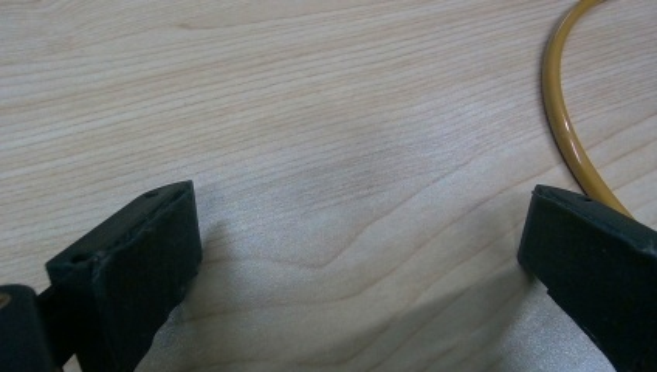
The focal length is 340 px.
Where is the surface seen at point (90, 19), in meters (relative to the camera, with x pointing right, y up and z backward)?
(-0.106, 0.074, -0.148)

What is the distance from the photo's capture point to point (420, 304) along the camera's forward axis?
10.2 centimetres

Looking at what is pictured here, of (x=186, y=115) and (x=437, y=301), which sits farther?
(x=186, y=115)

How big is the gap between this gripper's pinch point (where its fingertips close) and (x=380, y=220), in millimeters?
9

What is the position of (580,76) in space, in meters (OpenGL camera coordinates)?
(0.105, 0.046, -0.139)

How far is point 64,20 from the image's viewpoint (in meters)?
0.148

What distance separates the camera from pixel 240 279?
0.104 meters

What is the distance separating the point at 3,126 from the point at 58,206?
0.045m

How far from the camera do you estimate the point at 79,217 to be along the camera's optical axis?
11.1 centimetres

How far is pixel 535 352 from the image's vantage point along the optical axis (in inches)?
3.85

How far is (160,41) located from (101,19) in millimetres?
32

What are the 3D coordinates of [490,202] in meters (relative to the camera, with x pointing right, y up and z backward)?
(0.056, -0.005, -0.116)

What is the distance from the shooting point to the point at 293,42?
0.471 feet

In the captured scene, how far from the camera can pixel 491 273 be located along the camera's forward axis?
10.6 cm

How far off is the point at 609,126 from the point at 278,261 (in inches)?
5.34

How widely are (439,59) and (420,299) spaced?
98 millimetres

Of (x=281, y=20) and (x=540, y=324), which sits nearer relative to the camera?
(x=540, y=324)

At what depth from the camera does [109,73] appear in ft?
0.446

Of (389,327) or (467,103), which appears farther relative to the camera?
(467,103)

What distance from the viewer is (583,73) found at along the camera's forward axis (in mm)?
140

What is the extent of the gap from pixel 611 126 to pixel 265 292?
0.143 meters

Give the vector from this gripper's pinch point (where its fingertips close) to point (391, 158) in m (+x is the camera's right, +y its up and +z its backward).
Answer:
(0.013, 0.017, -0.008)

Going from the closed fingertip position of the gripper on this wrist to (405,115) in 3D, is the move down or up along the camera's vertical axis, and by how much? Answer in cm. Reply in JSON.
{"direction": "up", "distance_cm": 3.5}

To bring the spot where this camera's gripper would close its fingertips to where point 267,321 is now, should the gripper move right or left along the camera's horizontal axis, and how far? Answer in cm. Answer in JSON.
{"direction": "left", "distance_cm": 2.8}

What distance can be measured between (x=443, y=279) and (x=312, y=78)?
0.090 m
